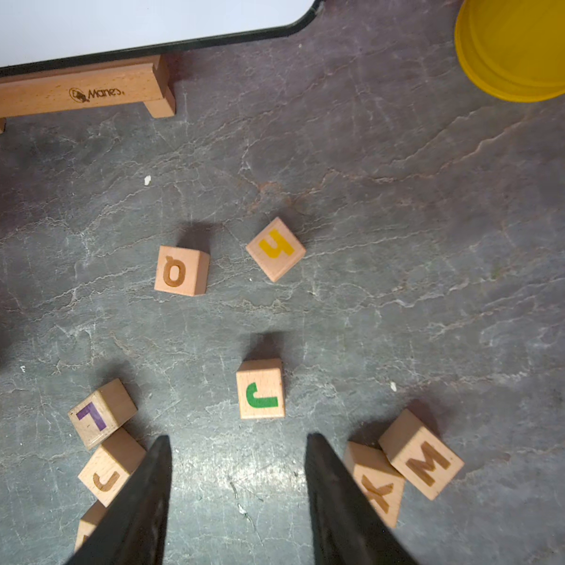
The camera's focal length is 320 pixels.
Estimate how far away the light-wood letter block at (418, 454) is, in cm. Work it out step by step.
Physical size ≈ 3.0 cm
Edges: (401, 474), (435, 436)
Size in the image = √((435 − 401)² + (474 − 436)²) = 51 px
Distance from the camera = focal length × physical size ÷ size in the image = 320 × 3.0 ÷ 51 = 18.8 cm
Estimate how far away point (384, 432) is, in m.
0.22
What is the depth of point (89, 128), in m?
0.27
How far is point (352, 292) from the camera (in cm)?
22.8
